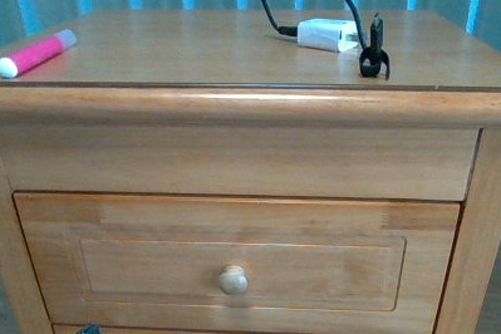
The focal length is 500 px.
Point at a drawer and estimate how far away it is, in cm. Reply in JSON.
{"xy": [124, 261], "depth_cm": 44.6}
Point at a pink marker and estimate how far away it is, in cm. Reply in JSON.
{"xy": [19, 62], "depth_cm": 39.0}
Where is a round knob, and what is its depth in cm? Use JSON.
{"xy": [234, 281], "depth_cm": 42.7}
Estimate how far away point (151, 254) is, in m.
0.440
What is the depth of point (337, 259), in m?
0.428
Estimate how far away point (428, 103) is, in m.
0.346
